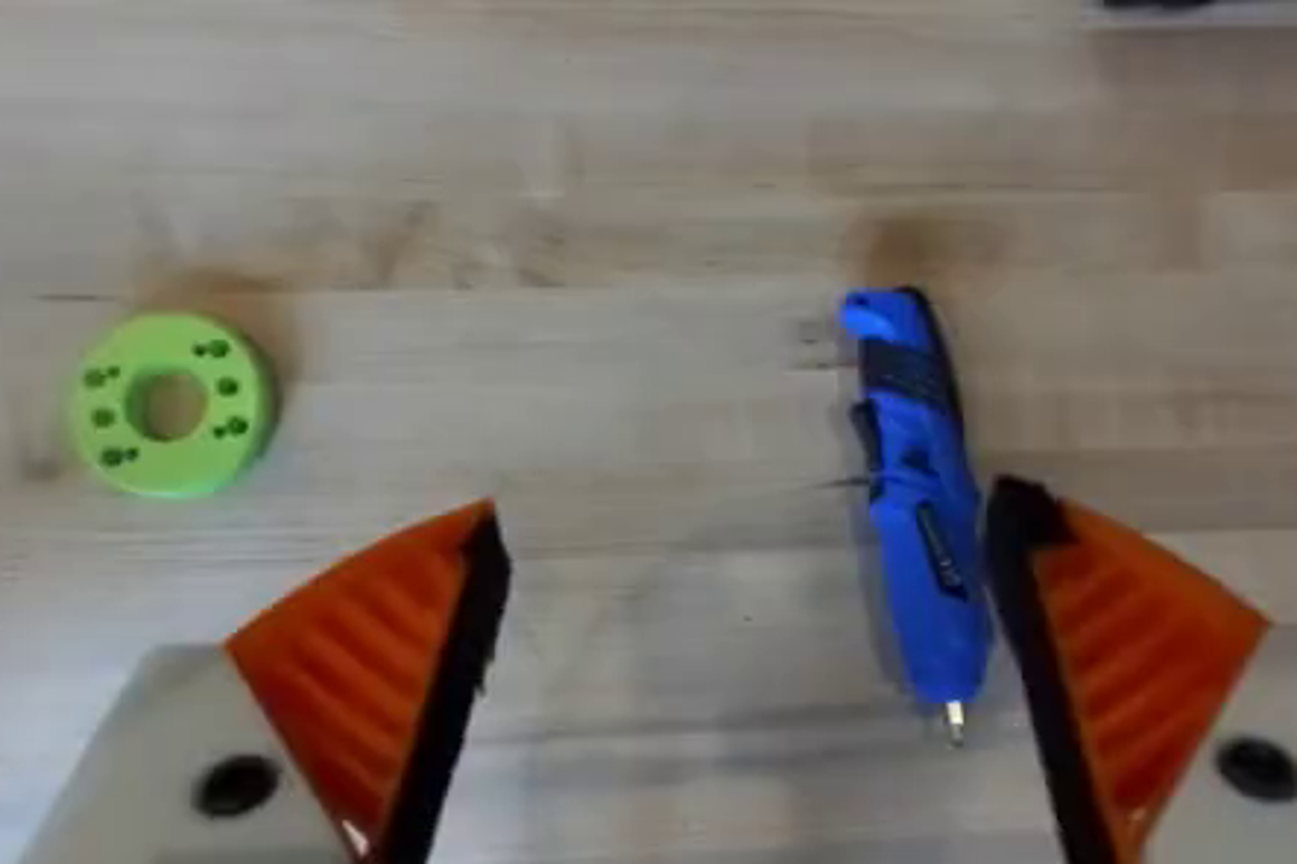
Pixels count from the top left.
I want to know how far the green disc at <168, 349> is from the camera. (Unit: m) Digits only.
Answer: 0.518
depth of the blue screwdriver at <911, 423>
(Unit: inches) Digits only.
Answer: 20.9
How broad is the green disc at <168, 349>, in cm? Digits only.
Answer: 9.3
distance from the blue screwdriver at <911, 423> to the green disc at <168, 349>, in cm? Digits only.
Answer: 36.4
